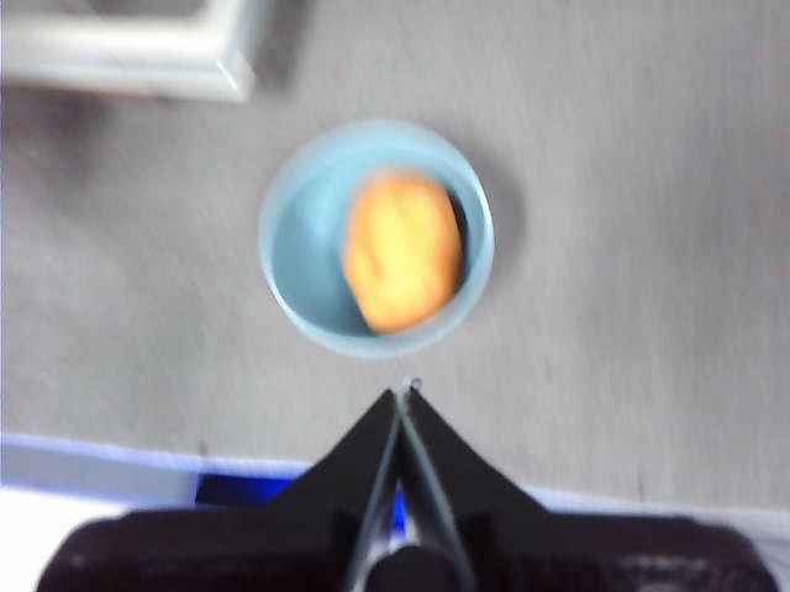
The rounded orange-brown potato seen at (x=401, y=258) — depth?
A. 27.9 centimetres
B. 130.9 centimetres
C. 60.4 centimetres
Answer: A. 27.9 centimetres
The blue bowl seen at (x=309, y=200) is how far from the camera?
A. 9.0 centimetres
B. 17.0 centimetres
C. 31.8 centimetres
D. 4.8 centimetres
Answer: C. 31.8 centimetres
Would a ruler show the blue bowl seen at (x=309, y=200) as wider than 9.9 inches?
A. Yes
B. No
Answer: B. No
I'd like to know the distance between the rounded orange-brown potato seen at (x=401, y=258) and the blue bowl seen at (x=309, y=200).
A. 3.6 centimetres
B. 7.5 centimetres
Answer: B. 7.5 centimetres
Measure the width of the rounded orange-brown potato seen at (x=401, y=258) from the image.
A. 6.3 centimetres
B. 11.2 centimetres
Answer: A. 6.3 centimetres
